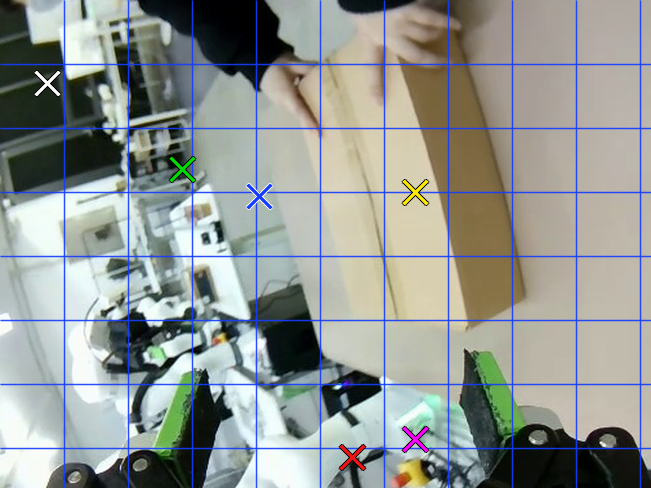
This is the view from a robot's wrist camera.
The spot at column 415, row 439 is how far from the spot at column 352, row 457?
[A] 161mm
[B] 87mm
[A] 161mm
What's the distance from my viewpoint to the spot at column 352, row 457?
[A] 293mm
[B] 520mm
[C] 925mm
[C] 925mm
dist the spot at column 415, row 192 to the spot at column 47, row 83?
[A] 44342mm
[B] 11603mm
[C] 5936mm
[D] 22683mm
[C] 5936mm
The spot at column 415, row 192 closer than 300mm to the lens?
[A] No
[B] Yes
[A] No
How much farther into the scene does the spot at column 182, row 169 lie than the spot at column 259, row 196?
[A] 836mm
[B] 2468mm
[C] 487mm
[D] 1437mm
[D] 1437mm
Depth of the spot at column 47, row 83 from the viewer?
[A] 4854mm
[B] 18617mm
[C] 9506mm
[A] 4854mm
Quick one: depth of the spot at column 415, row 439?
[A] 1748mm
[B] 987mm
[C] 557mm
[B] 987mm
